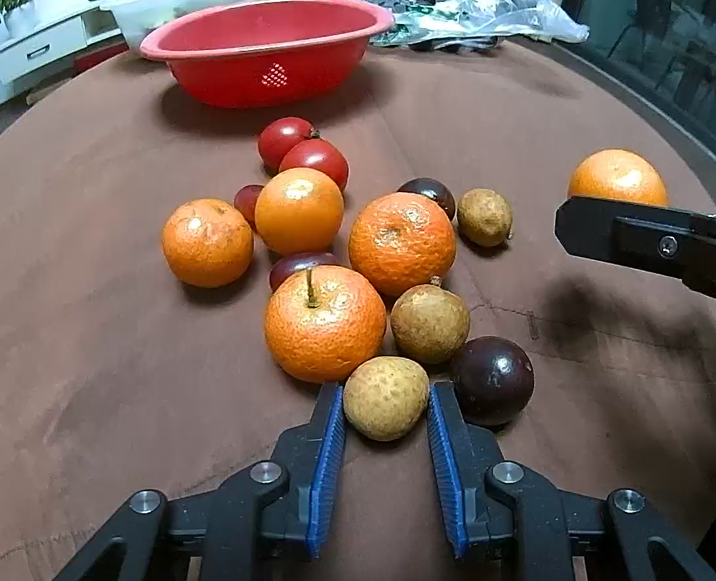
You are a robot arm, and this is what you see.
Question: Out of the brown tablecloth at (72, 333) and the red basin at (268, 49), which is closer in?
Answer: The brown tablecloth is in front.

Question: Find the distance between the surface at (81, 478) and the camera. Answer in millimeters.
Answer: Maybe 118 mm.

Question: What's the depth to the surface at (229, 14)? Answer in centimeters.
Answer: Roughly 33.4 cm from the viewpoint.

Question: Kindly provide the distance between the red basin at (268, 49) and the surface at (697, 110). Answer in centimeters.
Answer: My estimate is 273.7 cm.

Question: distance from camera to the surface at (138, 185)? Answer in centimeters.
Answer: The depth is 23.3 cm.

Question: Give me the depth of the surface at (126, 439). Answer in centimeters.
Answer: Approximately 13.1 cm.

